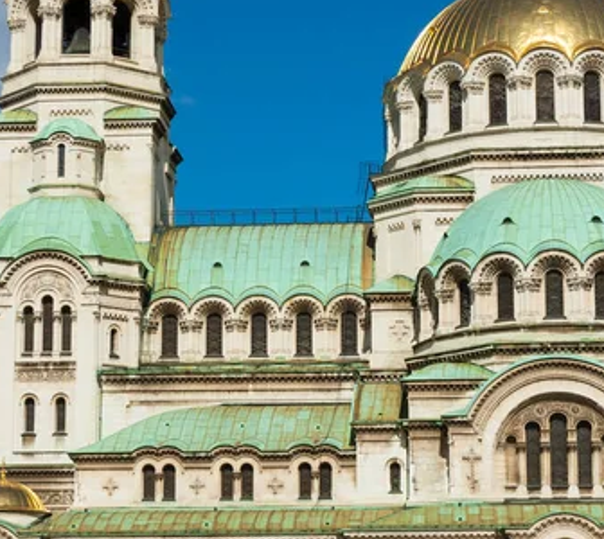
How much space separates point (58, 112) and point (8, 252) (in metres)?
8.45

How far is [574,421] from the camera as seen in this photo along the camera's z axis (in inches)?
2590

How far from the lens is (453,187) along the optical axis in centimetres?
7586

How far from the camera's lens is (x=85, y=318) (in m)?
74.1

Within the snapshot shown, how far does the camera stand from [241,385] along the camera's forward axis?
75751 mm

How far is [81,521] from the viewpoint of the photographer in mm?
69252

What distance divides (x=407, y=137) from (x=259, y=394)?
1303cm

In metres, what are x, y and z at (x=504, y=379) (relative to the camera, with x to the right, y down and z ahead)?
(7.19, 3.93, 65.62)

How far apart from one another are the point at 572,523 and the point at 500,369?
22.0 ft

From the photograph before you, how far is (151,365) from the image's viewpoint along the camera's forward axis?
7613 cm

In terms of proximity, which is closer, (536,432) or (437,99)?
(536,432)

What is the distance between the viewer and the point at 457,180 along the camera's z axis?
76.3m

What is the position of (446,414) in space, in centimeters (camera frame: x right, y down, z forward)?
(522, 522, 6665)

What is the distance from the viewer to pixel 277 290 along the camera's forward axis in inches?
3058

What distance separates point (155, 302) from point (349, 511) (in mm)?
14069

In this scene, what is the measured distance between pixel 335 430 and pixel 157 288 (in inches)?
445

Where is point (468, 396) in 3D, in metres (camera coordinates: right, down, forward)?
(6.06, 4.62, 67.36)

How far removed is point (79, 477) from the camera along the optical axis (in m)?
71.4

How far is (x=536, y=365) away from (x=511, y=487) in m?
4.49
